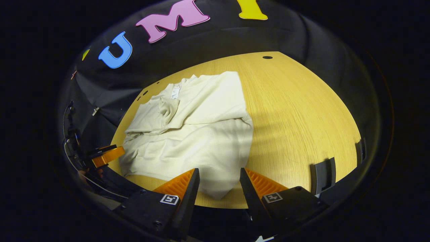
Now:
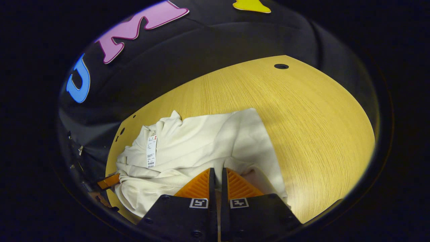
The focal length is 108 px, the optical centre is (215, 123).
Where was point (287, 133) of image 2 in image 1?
[249, 82]
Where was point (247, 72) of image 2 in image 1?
[242, 59]
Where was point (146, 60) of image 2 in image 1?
[179, 45]
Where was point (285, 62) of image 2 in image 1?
[272, 55]
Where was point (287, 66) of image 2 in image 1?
[271, 57]
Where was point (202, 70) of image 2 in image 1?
[214, 56]
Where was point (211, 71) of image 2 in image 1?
[221, 57]
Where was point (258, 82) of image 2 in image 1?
[246, 64]
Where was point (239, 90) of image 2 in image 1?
[233, 67]
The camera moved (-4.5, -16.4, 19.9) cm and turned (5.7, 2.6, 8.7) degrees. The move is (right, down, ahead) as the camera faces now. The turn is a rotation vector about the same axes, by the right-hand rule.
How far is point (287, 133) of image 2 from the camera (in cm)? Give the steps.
Same point in image 1: (249, 82)
Lens distortion: too large to triangulate
Depth by eye ~ 15.5 cm
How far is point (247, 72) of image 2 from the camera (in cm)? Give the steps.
Same point in image 1: (242, 59)
Lens distortion: too large to triangulate
Depth by eye ~ 33.5 cm
